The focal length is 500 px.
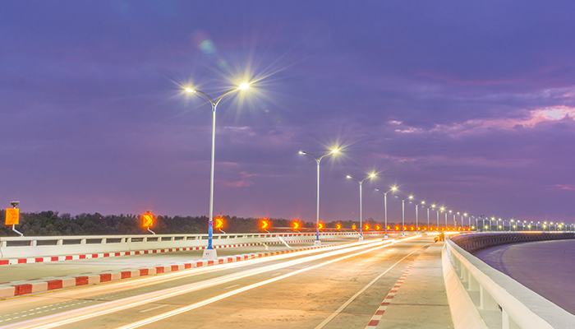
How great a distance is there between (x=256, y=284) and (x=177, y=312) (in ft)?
18.6

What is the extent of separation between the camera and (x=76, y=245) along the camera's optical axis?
28875mm

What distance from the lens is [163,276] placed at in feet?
57.1

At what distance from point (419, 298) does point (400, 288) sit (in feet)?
7.42

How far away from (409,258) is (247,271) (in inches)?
568

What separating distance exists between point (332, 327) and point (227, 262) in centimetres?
1673

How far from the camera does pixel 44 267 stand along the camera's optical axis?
2144 cm

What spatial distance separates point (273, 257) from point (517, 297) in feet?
88.4

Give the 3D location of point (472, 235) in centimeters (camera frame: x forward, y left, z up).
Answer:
(7556, -2801, -1075)

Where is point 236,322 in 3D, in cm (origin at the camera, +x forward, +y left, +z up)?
(917, 94, -290)

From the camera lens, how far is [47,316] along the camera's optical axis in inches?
374

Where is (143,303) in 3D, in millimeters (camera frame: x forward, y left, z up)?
(11258, 3248, -3137)

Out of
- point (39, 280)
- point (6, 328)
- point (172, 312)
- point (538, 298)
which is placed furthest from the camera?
point (39, 280)

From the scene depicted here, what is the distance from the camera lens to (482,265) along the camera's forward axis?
32.9 feet

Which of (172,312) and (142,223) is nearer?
(172,312)

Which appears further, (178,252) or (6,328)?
(178,252)

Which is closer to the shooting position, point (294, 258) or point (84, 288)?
point (84, 288)

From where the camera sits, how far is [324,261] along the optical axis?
2736cm

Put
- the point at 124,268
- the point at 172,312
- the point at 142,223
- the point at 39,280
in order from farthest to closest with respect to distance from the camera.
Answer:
the point at 142,223, the point at 124,268, the point at 39,280, the point at 172,312

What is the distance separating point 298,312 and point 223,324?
82.3 inches

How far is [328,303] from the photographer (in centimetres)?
1193

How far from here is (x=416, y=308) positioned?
36.7ft

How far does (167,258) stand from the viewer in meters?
27.8
